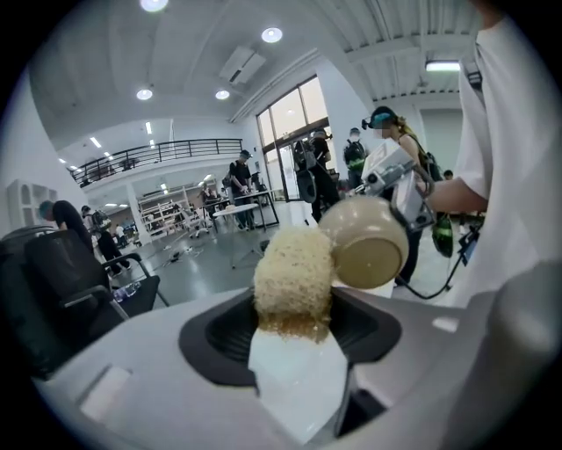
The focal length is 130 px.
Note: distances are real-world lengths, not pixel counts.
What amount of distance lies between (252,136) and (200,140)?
2.252 m

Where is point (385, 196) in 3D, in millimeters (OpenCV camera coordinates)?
(158, -42, 184)

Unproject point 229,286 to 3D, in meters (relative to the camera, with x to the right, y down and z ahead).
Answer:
(-0.574, 0.636, 1.174)

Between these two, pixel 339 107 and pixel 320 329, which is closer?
pixel 320 329

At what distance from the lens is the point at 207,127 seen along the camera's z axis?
448.6 cm

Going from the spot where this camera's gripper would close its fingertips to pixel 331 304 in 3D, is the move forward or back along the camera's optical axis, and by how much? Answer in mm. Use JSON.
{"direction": "back", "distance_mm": 29}

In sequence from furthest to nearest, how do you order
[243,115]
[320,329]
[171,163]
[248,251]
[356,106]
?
[243,115], [171,163], [356,106], [248,251], [320,329]

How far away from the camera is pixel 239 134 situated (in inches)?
215.91

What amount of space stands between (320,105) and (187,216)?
16.466 feet

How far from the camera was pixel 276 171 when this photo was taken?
545.9 centimetres

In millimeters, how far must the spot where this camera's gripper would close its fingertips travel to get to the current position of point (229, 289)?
1314

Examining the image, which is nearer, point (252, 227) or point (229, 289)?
point (229, 289)

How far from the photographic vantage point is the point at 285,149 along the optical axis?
478.1 centimetres

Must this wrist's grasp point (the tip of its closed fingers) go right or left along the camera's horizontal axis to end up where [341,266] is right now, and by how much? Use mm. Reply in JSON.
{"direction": "right", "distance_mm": 43}

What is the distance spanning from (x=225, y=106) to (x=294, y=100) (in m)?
3.357

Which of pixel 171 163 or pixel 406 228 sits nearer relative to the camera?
pixel 406 228

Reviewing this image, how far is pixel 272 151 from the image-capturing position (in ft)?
17.023

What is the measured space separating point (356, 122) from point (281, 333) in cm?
393.2

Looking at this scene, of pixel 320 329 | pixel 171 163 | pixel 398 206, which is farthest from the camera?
pixel 171 163

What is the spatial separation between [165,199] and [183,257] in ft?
13.367

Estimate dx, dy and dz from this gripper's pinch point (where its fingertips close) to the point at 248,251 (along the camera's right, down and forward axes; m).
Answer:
(-0.582, 0.369, 1.740)

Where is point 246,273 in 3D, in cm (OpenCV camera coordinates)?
(-44.9, 55.6, 135.1)

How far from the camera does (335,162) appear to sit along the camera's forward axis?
3.354 meters

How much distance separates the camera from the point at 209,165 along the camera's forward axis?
474.8 cm

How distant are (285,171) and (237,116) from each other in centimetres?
352.8

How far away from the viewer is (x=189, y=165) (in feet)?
13.708

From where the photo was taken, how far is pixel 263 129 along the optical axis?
16.821ft
